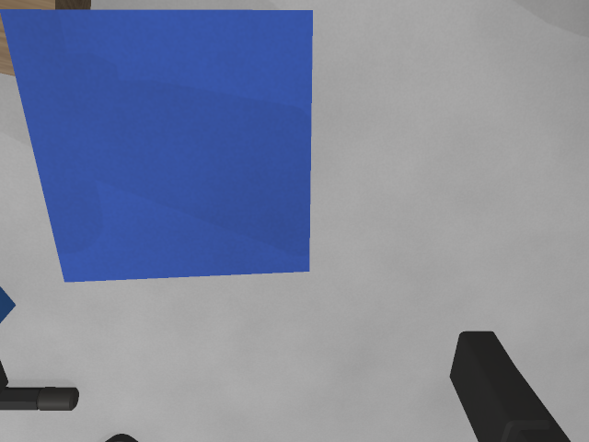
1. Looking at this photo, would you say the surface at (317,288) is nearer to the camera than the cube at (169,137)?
No
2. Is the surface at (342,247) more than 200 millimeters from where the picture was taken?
No
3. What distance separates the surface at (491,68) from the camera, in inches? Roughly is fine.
It's roughly 6 inches from the lens.
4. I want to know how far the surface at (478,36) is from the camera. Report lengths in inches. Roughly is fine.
5 inches from the camera.
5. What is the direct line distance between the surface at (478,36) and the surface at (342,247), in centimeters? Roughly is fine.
~8 centimeters
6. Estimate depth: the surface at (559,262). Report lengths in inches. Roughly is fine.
Somewhere near 7 inches.
